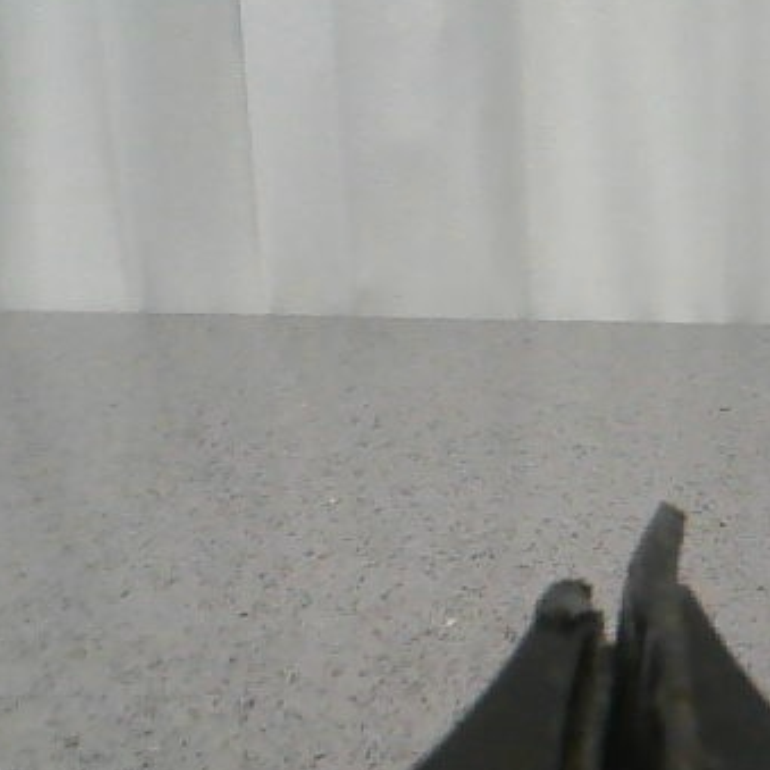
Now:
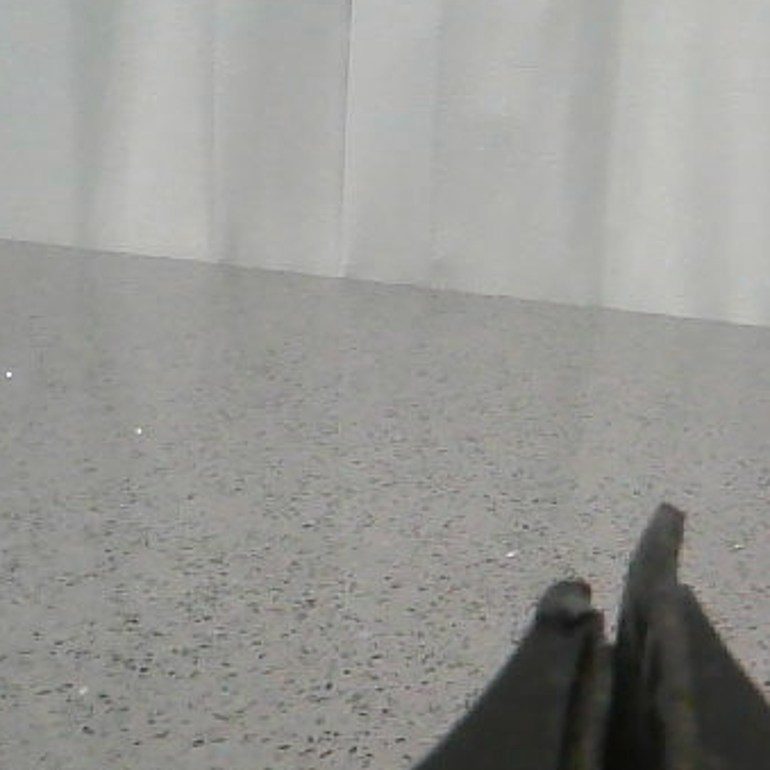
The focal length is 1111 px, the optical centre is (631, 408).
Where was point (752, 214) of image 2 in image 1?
[673, 213]
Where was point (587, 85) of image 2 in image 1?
[495, 99]
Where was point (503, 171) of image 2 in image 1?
[419, 192]
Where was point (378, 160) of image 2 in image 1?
[290, 192]
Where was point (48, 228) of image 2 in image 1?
out of view
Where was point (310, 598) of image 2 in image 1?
[249, 684]
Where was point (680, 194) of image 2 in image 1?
[599, 199]
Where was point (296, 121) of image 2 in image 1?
[202, 160]
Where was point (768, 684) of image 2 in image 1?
hidden
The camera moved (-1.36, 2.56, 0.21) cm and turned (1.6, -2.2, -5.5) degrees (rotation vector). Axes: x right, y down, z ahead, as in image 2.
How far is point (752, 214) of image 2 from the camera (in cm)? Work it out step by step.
In image 1: (673, 213)
Lens distortion: small
With the camera's turn undone = (673, 213) rotated by (-1.6, 2.2, 5.5) degrees = (732, 251)
Shift in y = 251 − 214 = 37 px
Pixels from centre = 251 − 408 = -157 px
Depth = (focal length × move down − pixels from centre × move ahead) / shift = (1111 × 2.56 − (-157) × 0.21) / 37 = (2844.16 − (-32.97)) / 37 = 2877.13 / 37 = 77.8 cm
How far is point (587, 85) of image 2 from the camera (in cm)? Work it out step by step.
In image 1: (495, 99)
Lens distortion: small
With the camera's turn undone = (495, 99) rotated by (-1.6, 2.2, 5.5) degrees = (567, 124)
Shift in y = 124 − 85 = 39 px
Pixels from centre = 124 − 408 = -284 px
Depth = (focal length × move down − pixels from centre × move ahead) / shift = (1111 × 2.56 − (-284) × 0.21) / 39 = (2844.16 − (-59.64)) / 39 = 2903.8 / 39 = 74.5 cm
